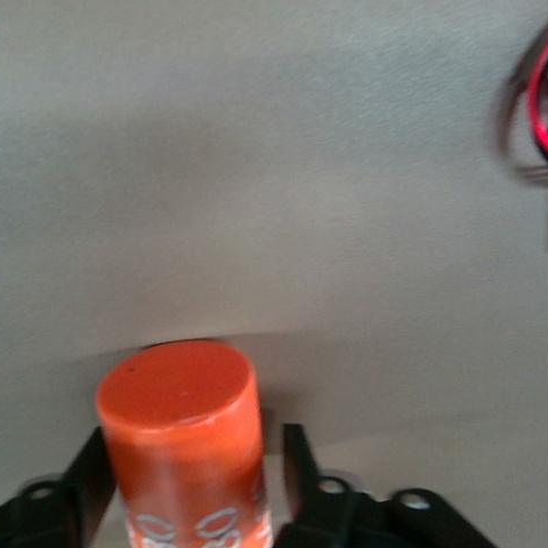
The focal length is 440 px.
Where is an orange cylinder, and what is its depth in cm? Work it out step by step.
Pixel: (177, 404)
Opposite edges: (110, 456), (261, 440)
Span in pixels = sqrt((261 - 110)**2 + (456 - 440)**2) = 152 px
True span ~ 4.2 cm
Depth = focal length * true span / span in pixels = 440 * 4.2 / 152 = 12.2 cm
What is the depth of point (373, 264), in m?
0.143
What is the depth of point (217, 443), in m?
0.112
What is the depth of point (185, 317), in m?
0.144
